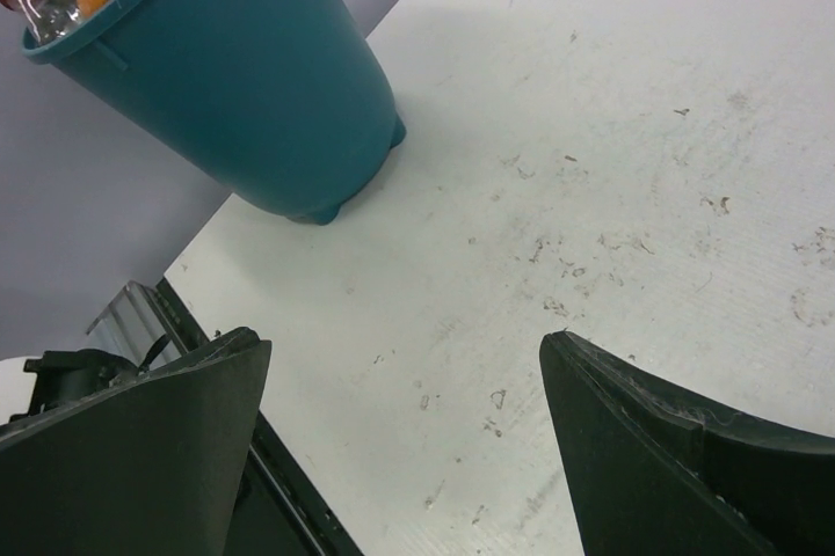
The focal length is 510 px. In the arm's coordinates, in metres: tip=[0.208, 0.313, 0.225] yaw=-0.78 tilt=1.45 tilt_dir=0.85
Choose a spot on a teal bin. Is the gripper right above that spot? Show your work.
Teal bin: pixel (247, 78)
Where the gripper would land: (575, 471)
Offset right in the picture ~ -0.144 m
Offset up in the picture ~ 0.249 m
Picture right, in the arm's axes = (cos(yaw), sin(yaw)) = (cos(-0.78), sin(-0.78)) = (0.711, -0.703)
Picture up, in the arm's axes = (-sin(yaw), cos(yaw)) = (0.703, 0.711)
Move = offset right * picture right + offset up * picture up = -0.144 * (0.711, -0.703) + 0.249 * (0.703, 0.711) = (0.073, 0.278) m
Target = tip + move = (0.208, 0.313) + (0.073, 0.278) = (0.281, 0.591) m
Length of the move = sqrt(0.073**2 + 0.278**2) = 0.287 m
Lined up (within 0.02 m)? 0.287 >= 0.02, so no
